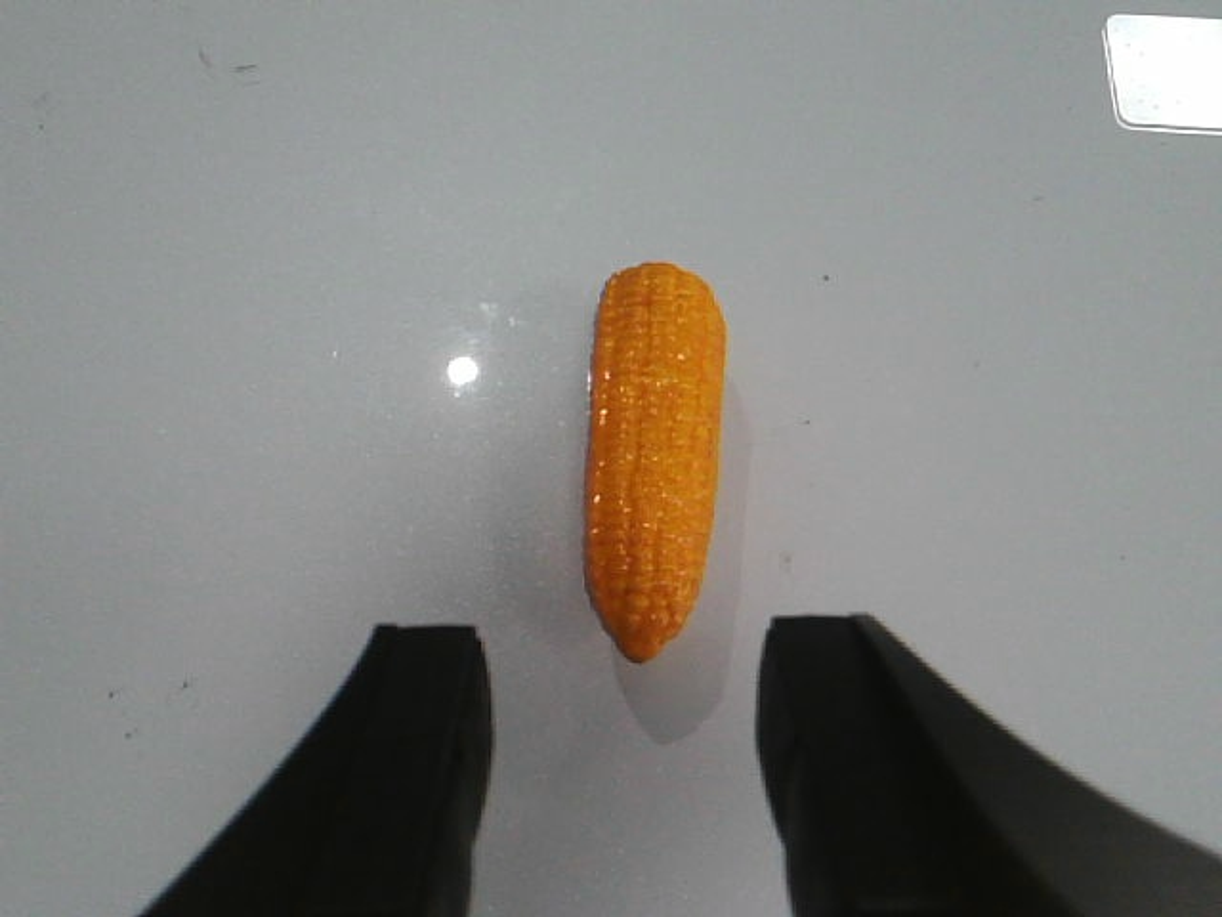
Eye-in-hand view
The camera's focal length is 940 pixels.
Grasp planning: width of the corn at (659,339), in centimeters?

approx. 4.2 centimeters

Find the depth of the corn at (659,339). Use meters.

approx. 0.307 meters

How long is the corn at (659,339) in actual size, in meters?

approx. 0.132 meters

